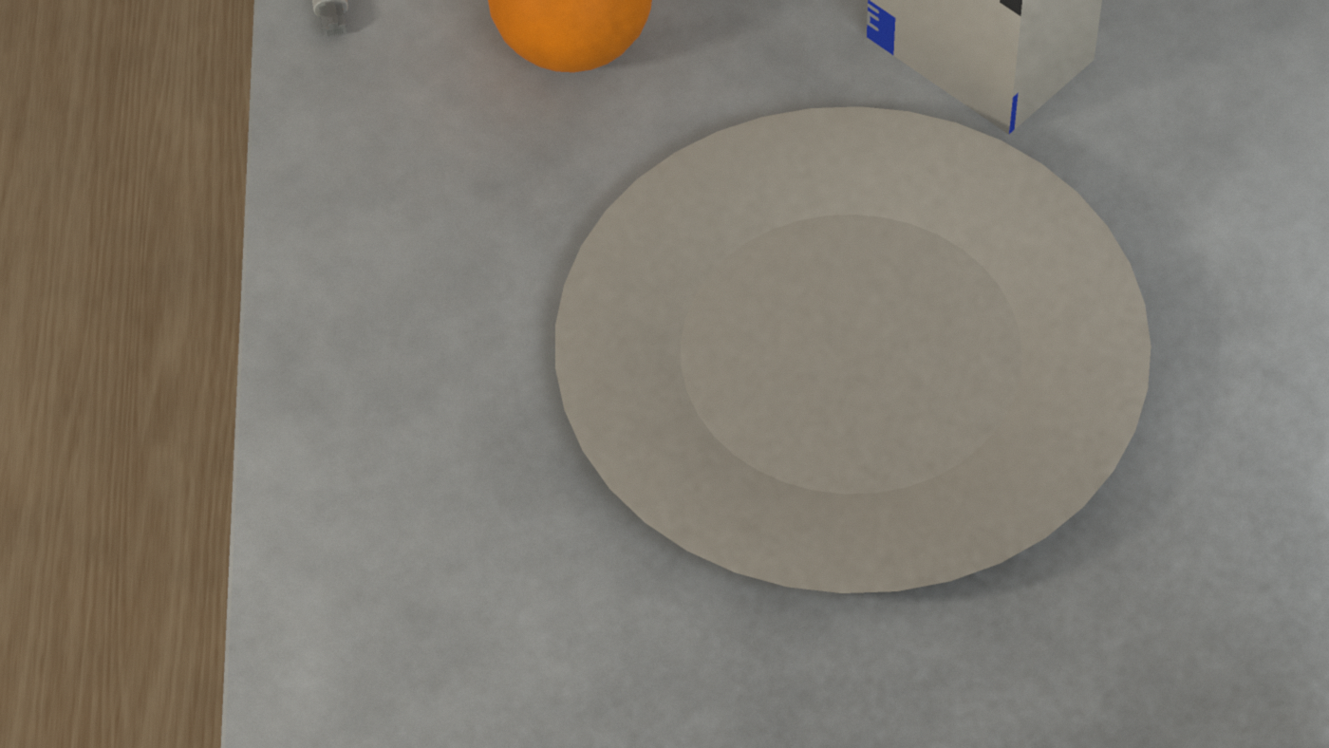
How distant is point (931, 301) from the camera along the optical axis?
52.54 inches

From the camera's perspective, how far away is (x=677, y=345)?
132.5 cm

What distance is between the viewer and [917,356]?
4.322ft

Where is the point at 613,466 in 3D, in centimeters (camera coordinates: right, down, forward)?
(-2.2, 4.1, 127.7)

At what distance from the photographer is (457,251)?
136.5 centimetres

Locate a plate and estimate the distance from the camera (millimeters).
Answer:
[852, 349], 1320 millimeters

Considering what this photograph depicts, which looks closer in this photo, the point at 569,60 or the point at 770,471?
the point at 770,471

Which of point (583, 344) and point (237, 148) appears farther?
point (237, 148)

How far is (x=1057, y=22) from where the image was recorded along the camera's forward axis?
1.36m

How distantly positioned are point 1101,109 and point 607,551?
0.34m

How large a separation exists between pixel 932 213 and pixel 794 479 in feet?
0.53

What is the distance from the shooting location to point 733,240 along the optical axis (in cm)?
135.6

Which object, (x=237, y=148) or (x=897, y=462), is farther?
(x=237, y=148)

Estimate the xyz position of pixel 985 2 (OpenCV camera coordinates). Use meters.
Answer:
(0.148, -0.171, 1.336)

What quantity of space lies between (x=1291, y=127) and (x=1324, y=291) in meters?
0.10

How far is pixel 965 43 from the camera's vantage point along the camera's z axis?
53.92 inches

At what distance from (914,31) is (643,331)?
0.682 ft

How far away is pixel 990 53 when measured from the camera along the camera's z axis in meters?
1.36
